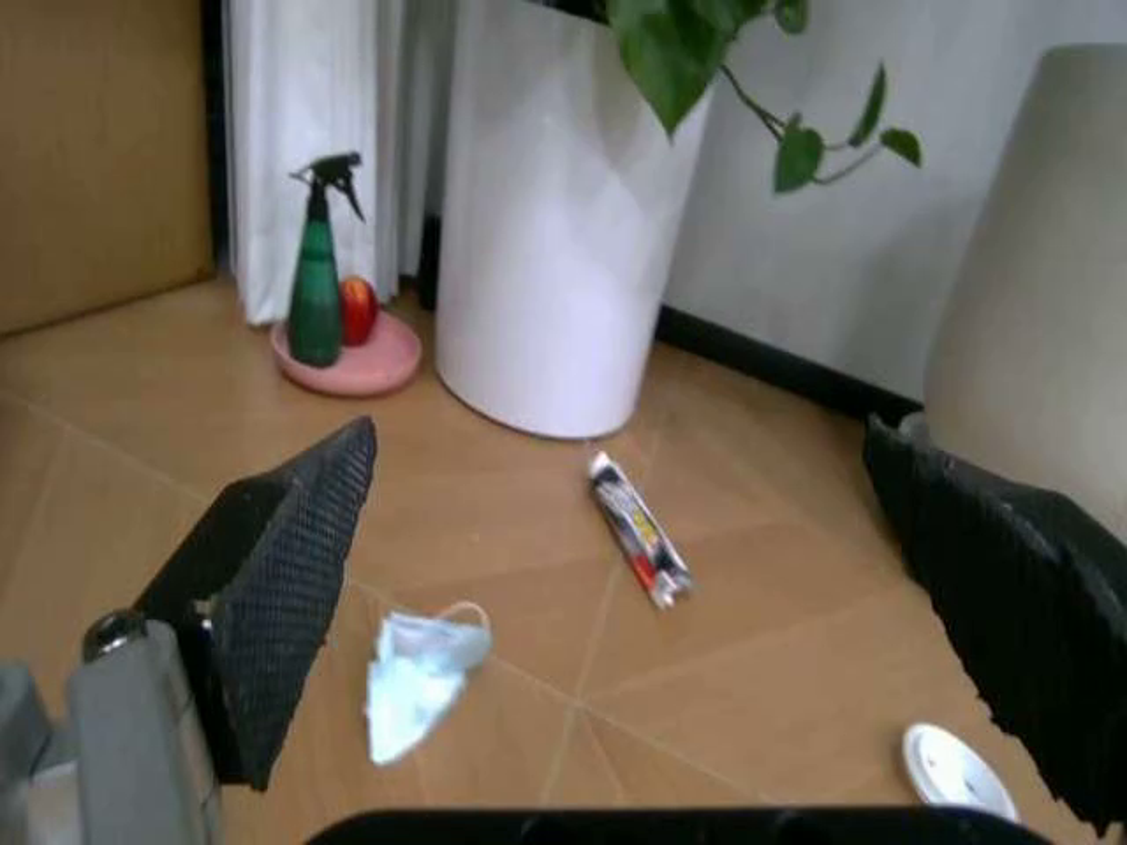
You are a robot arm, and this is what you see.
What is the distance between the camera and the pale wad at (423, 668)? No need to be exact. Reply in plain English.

The z-distance from the camera to the pale wad at (423, 668) is 47 centimeters.

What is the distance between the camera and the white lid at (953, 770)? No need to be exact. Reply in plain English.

The z-distance from the camera to the white lid at (953, 770) is 53 centimeters.

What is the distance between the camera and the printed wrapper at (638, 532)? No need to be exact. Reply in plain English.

The z-distance from the camera to the printed wrapper at (638, 532) is 67 centimeters.

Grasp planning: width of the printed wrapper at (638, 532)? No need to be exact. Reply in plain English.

The real-world width of the printed wrapper at (638, 532) is close to 5 centimeters.

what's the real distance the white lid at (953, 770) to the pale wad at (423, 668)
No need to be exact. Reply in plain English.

The Euclidean distance from the white lid at (953, 770) to the pale wad at (423, 668) measures 49 centimeters.

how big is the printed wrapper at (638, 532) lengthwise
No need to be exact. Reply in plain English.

The longest visible dimension of the printed wrapper at (638, 532) is 19 centimeters.

